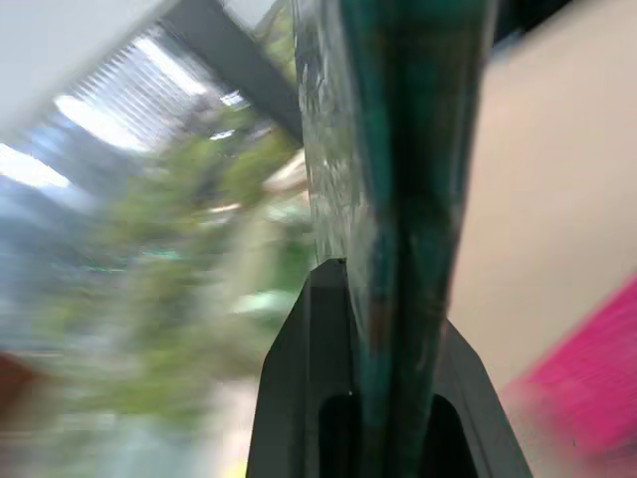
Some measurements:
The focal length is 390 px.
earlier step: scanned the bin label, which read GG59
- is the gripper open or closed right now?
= looks closed on something
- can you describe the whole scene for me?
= a dark, shiny teal-green object fills the upper middle of the view, right up close to the camera, with black gripper parts below it. the background is very blurry, with a beige surface and a bright pink patch on the right and a mix of green and pale shapes on the left. bright strips of light show at the upper left.
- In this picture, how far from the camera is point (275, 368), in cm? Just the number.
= 6.4
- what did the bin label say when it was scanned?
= GG59
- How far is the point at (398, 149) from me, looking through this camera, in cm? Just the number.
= 5.3
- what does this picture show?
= a close-up of a glossy dark green thing at a black gripper, with a blurred, tilted room behind it.
